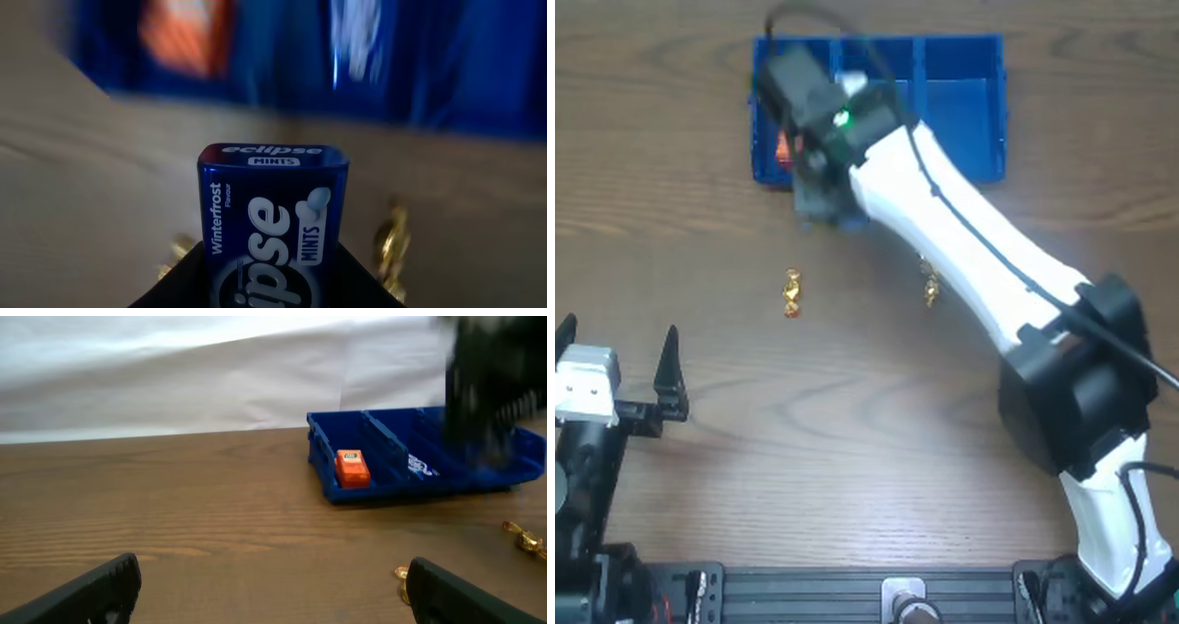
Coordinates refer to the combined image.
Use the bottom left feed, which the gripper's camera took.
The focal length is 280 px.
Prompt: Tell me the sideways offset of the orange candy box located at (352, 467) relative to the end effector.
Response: Roughly 100 millimetres to the right.

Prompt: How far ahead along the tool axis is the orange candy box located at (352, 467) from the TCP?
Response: Something like 283 millimetres.

